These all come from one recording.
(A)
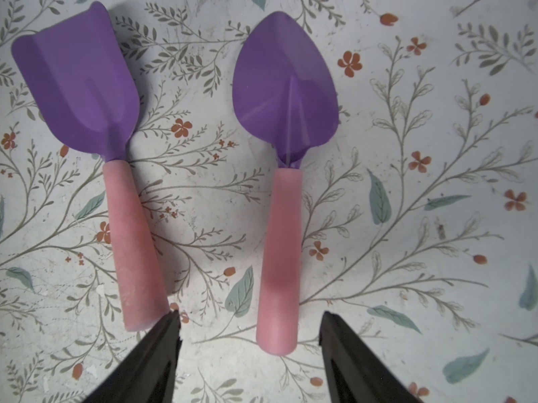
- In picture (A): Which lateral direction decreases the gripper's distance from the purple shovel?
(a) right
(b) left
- b
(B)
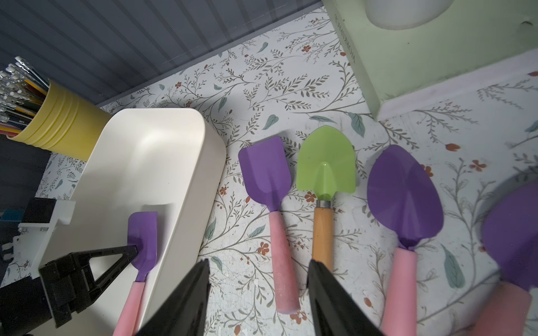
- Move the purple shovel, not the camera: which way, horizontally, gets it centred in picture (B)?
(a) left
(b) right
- a
